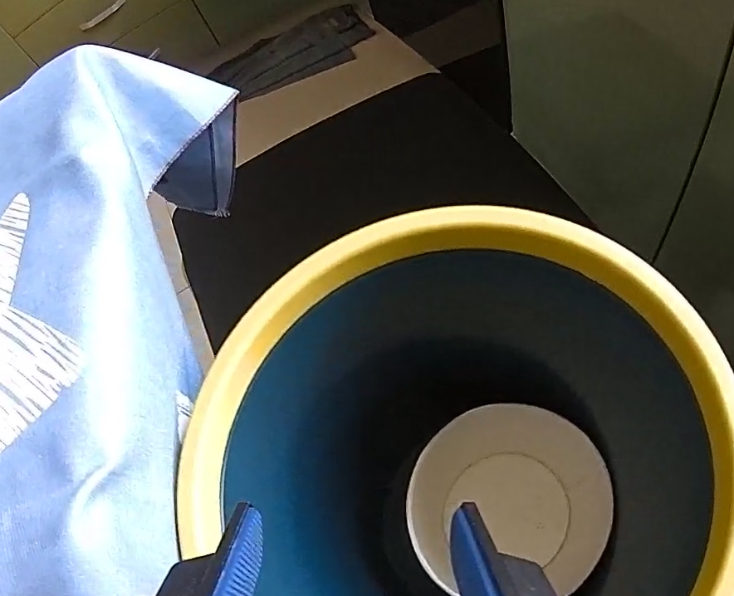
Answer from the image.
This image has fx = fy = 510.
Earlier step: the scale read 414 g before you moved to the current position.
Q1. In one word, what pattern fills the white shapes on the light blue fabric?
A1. Stripes

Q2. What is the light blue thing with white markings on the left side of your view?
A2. It is a piece of fabric.

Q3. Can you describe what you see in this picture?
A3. Your gripper is above a round blue container with a yellow rim and a white cup-like object inside, with light blue fabric to the left and a dark mat and greenish cabinets beyond.

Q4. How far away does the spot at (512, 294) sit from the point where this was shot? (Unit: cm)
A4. 24.6cm

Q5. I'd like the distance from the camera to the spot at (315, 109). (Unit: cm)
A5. 126.3cm

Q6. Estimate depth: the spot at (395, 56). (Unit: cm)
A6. 129.4cm

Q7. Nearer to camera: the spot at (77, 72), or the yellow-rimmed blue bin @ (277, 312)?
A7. the yellow-rimmed blue bin @ (277, 312)

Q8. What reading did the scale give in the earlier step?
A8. The scale read 414 g.

